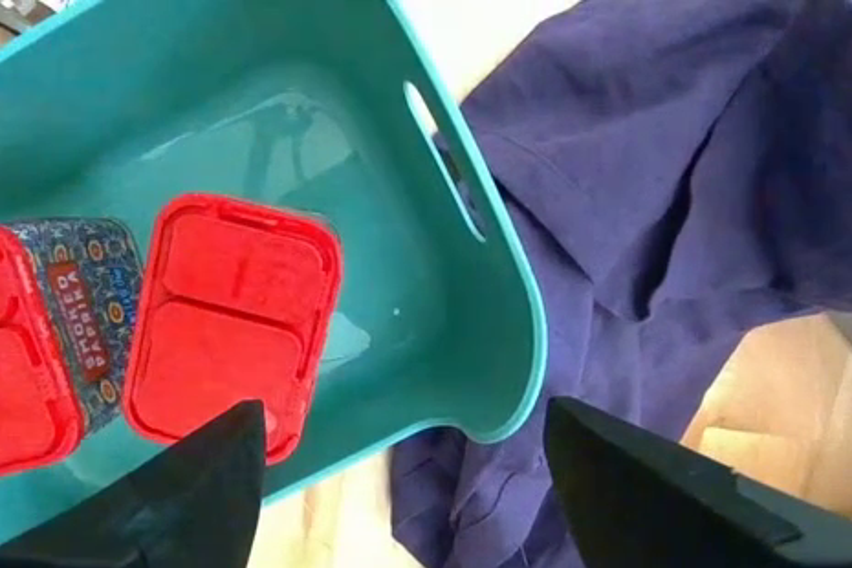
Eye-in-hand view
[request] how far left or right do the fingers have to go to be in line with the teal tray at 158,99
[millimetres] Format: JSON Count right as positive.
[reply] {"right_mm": -72}
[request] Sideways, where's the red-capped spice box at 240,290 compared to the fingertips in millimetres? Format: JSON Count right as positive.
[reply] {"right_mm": -35}
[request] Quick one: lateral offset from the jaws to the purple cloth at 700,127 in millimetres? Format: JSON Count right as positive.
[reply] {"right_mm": 87}
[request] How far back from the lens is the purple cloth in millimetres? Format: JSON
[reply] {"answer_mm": 160}
